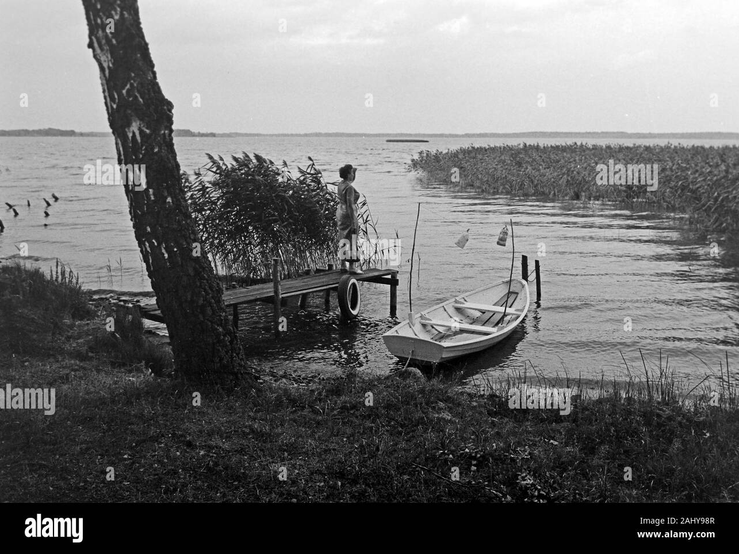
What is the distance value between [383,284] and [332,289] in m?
5.43

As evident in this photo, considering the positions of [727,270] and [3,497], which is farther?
[727,270]

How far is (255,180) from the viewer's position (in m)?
17.5

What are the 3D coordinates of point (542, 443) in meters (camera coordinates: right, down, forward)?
(1.84, 1.78, 7.07)

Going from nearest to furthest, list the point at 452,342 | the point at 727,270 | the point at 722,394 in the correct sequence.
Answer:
the point at 722,394
the point at 452,342
the point at 727,270

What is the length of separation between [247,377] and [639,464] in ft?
15.5

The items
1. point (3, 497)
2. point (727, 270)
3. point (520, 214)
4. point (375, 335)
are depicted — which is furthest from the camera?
point (520, 214)

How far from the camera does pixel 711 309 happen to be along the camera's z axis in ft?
56.7

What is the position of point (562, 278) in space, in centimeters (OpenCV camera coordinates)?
(626, 5, 2150)

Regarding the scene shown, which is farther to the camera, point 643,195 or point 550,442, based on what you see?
point 643,195

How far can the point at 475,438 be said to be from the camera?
711 cm

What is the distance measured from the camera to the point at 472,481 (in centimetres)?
622

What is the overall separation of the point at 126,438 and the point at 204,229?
11.1 m

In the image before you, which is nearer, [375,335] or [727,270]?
[375,335]

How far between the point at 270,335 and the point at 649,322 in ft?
30.2

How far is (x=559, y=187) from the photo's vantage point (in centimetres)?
4384

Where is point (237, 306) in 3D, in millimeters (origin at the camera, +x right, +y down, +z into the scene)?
(-2911, 652, 14611)

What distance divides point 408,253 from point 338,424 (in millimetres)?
18843

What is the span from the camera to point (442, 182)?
59.6m

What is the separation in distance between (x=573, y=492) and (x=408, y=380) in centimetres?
369

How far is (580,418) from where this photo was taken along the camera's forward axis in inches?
308

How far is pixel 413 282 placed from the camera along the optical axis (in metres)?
21.5

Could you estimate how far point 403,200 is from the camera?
153 ft
